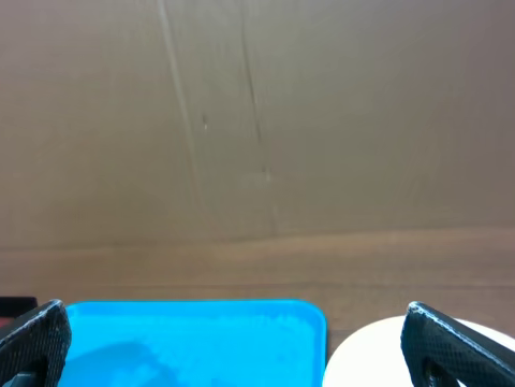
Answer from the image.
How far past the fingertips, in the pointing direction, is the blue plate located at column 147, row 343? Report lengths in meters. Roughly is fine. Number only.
0.25

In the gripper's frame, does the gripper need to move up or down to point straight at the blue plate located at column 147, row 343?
down

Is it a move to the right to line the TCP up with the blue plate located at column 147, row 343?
no

